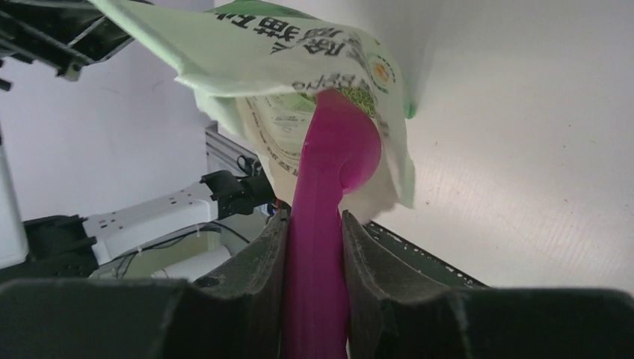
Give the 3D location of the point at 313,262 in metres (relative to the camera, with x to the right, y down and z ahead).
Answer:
(-0.002, 0.028, 0.111)

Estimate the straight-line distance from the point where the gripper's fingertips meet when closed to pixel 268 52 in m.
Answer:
0.096

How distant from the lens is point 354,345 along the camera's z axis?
0.089 meters

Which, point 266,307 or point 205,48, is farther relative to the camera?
point 205,48

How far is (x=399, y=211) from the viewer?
0.474 m

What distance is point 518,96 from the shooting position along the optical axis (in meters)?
0.330

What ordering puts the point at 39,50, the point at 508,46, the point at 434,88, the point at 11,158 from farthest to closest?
the point at 11,158
the point at 434,88
the point at 508,46
the point at 39,50

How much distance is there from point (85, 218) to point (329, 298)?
52.1 cm

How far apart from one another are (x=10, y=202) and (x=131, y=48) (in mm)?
454

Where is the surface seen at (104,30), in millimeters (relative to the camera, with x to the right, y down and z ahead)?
(-167, -116, 248)

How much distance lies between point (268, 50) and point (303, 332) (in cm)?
14.7

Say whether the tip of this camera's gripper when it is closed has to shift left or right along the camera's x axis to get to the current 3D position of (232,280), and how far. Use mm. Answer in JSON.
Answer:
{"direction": "left", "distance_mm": 18}

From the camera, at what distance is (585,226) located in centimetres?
31.4

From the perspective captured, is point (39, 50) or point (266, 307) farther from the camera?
point (39, 50)

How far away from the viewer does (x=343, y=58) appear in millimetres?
176

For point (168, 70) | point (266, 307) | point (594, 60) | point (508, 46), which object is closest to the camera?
point (266, 307)

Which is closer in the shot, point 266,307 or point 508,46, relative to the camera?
point 266,307

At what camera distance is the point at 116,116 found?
0.713 m

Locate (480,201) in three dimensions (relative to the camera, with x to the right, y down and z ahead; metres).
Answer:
(0.192, 0.026, 0.384)

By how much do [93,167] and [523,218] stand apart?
0.826 metres

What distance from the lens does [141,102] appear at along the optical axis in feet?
2.428

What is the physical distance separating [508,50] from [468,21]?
0.055 meters

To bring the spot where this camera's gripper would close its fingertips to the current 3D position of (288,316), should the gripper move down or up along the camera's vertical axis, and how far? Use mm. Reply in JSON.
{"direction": "down", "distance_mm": 25}

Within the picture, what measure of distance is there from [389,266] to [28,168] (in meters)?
0.821

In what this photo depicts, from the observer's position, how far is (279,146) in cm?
22.3

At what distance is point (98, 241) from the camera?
18.17 inches

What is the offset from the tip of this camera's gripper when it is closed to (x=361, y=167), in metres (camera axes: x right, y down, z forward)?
(0.023, -0.023, 0.018)
